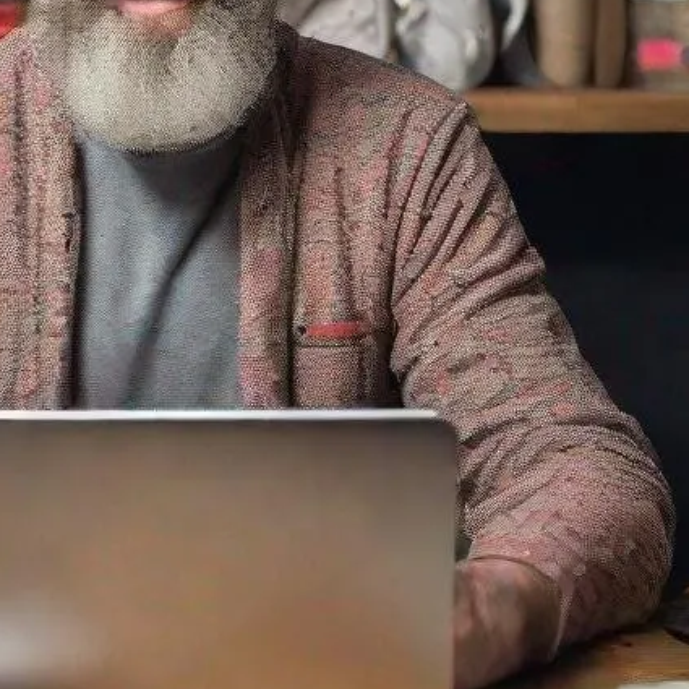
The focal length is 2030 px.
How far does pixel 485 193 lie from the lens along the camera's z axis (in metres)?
1.94

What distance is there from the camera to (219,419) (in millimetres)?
1116

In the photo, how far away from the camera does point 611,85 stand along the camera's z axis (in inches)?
115

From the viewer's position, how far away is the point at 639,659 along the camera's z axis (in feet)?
4.84

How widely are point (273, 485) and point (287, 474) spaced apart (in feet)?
0.03

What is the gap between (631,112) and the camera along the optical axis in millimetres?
2816

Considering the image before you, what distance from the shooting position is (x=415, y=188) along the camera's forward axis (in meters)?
1.93

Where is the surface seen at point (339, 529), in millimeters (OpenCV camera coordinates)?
(-3, 102, 1134)

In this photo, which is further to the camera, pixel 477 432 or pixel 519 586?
pixel 477 432

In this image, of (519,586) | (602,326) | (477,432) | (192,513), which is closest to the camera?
(192,513)

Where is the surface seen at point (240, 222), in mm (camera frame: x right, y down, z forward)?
(-99, -116, 1933)

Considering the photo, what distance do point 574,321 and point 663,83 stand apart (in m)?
0.38

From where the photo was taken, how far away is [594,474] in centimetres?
160

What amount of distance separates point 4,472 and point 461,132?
3.14 ft

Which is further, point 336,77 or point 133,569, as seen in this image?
point 336,77

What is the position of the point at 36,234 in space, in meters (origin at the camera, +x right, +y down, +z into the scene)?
(-0.29, -0.10, 1.90)

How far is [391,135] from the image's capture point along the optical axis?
6.43 ft

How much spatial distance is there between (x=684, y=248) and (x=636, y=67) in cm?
31

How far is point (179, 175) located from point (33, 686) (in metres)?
0.86

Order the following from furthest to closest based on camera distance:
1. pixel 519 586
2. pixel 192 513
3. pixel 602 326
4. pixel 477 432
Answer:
pixel 602 326 > pixel 477 432 > pixel 519 586 > pixel 192 513

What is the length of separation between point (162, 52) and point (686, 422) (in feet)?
4.95

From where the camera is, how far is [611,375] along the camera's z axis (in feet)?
10.2
